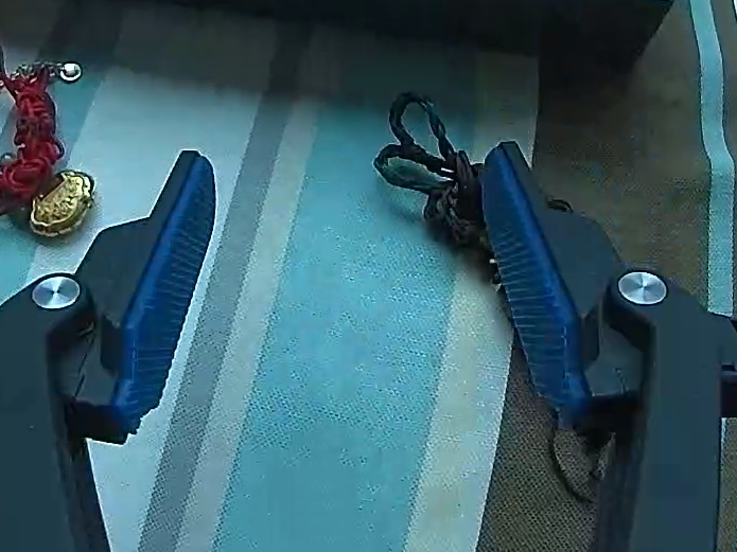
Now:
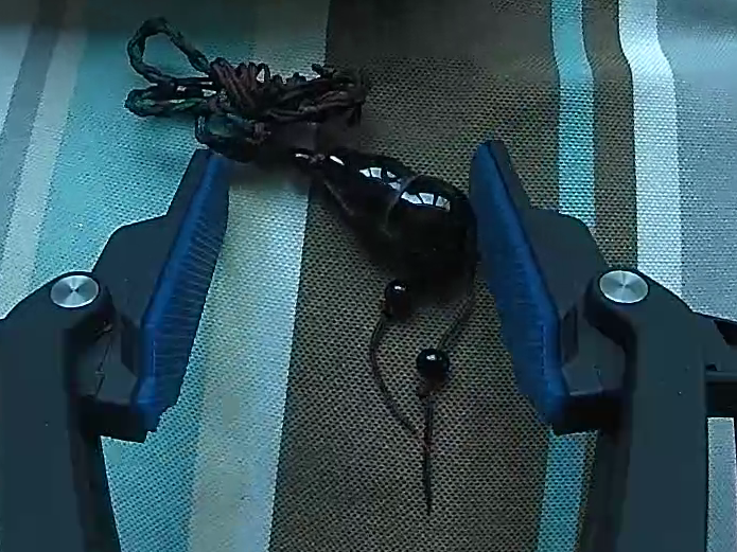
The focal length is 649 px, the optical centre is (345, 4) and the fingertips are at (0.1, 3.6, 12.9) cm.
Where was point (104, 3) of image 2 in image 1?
[330, 80]
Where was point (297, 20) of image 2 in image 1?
[508, 111]
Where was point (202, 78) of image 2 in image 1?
[444, 163]
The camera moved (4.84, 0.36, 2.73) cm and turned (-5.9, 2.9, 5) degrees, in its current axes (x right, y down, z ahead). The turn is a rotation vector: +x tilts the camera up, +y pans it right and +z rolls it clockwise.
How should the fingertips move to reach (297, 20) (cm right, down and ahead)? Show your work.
In image 1: (508, 111)
Lens distortion: small
With the camera's turn undone = (508, 111) rotated by (5.9, -2.9, -5) degrees = (478, 30)
Disparity in x = 478 - 297 = 181 px
Pixels from centre = 478 - 345 = 133 px
Depth = (focal length * move right - pixels from centre * move ahead) / disparity = (649 * 4.84 - 133 * 2.73) / 181 = (3141.16 - 363.09) / 181 = 2778.07 / 181 = 15.3 cm
Right of the camera = (x - centre x) * depth / focal length = (297 - 345) * 15.3 / 649 = -1.1 cm
Down from the camera = (y - centre y) * depth / focal length = (20 - 4) * 15.3 / 649 = 0.4 cm
Offset = (right, down, depth) - fingertips = (-1.1, 0.4, 15.3) - (0.1, 3.6, 12.9) = (-1.2, -3.2, 2.4) cm
Would the fingertips close on that exact spot? no
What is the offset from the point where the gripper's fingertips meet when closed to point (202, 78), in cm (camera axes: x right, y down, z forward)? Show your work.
In image 1: (444, 163)
Lens distortion: small
With the camera's turn undone = (444, 163) rotated by (5.9, -2.9, -5) degrees = (419, 85)
Disparity in x = 419 - 202 = 217 px
Pixels from centre = 419 - 345 = 74 px
Depth = (focal length * move right - pixels from centre * move ahead) / disparity = (649 * 4.84 - 74 * 2.73) / 217 = (3141.16 - 202.02) / 217 = 2939.14 / 217 = 13.5 cm
Right of the camera = (x - centre x) * depth / focal length = (202 - 345) * 13.5 / 649 = -3.0 cm
Down from the camera = (y - centre y) * depth / focal length = (78 - 4) * 13.5 / 649 = 1.5 cm
Offset = (right, down, depth) - fingertips = (-3.0, 1.5, 13.5) - (0.1, 3.6, 12.9) = (-3.1, -2.1, 0.6) cm
Would the fingertips close on that exact spot? no
